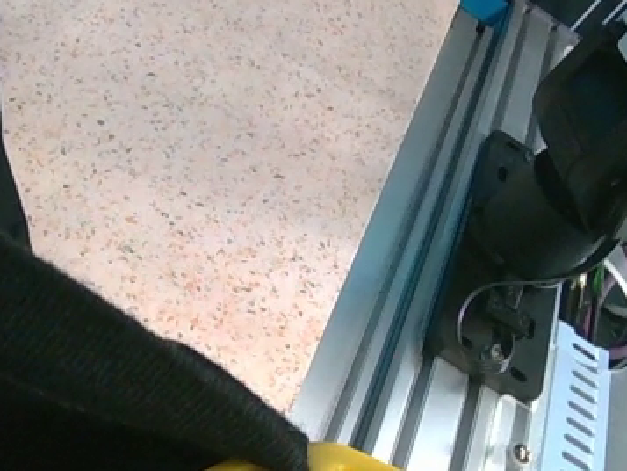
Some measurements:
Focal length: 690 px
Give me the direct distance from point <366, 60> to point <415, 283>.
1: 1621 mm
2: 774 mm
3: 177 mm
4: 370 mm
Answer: 3
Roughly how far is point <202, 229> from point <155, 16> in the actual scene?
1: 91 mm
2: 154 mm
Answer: 2
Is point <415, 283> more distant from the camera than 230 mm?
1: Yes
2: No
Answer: 1
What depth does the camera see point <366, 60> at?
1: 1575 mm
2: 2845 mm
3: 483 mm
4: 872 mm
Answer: 3
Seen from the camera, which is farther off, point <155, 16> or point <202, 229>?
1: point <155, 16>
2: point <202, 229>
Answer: 1
